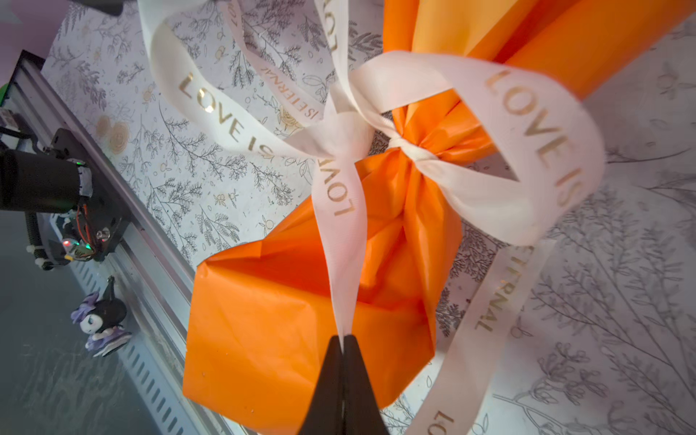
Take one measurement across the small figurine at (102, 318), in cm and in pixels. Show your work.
Actual size ≈ 5.8 cm
Endpoints: (90, 294), (117, 348)
Apparent size = √((117 - 90)² + (348 - 294)²) = 60 px
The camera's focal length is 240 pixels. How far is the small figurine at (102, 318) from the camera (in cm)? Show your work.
Distance = focal length · actual size / apparent size = 240 · 5.8 / 60 = 23.2 cm
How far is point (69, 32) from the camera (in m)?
0.374
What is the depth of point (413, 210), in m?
0.120
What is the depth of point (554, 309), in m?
0.148
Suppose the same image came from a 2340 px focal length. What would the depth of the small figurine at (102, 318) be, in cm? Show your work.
Distance = focal length · actual size / apparent size = 2340 · 5.8 / 60 = 226.2 cm
